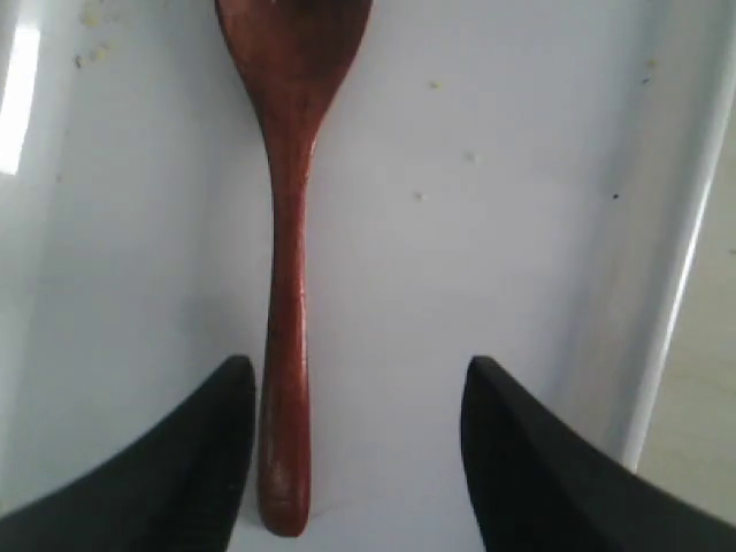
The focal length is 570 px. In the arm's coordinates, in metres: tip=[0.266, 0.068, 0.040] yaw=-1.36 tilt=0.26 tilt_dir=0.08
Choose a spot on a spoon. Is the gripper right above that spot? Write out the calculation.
Spoon: pixel (289, 289)
Going straight down, the gripper lands at: (355, 341)
Offset right in the image ~ -0.019 m
Offset up in the image ~ 0.018 m
Image right, in the arm's axes = (cos(yaw), sin(yaw)) = (cos(-1.36), sin(-1.36)) = (0.209, -0.978)
Image up, in the arm's axes = (-sin(yaw), cos(yaw)) = (0.978, 0.209)
Move = offset right * image right + offset up * image up = -0.019 * (0.209, -0.978) + 0.018 * (0.978, 0.209) = (0.014, 0.022) m
Target = tip + move = (0.266, 0.068) + (0.014, 0.022) = (0.280, 0.090) m
Length of the move = sqrt(0.014**2 + 0.022**2) = 0.026 m
Lined up (within 0.02 m)? 0.026 >= 0.02, so no
